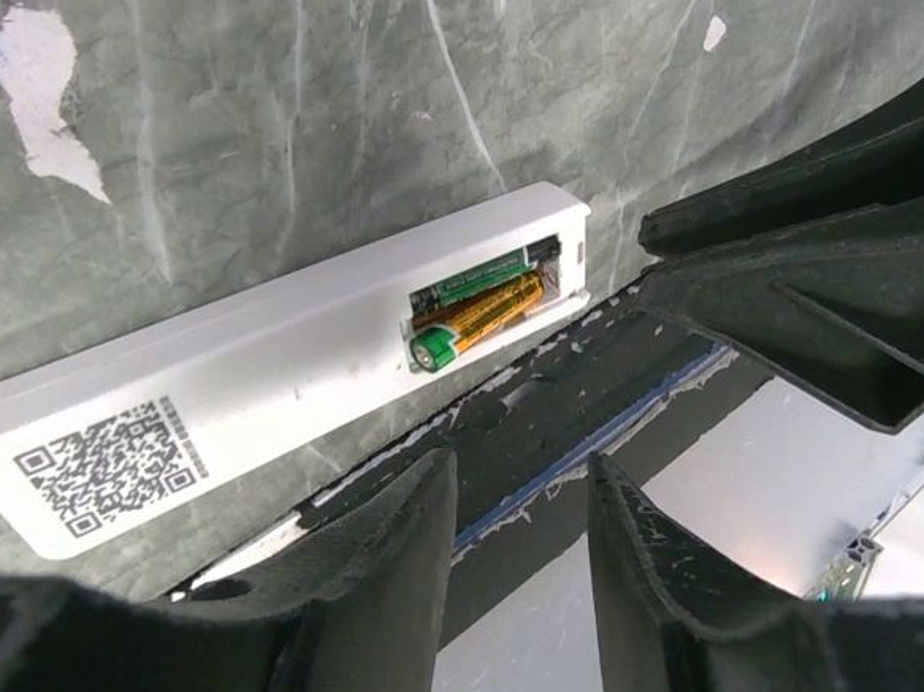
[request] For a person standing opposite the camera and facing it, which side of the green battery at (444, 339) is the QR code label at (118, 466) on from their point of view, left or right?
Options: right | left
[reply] right
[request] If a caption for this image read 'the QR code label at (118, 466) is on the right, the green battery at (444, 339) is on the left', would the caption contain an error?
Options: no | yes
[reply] yes
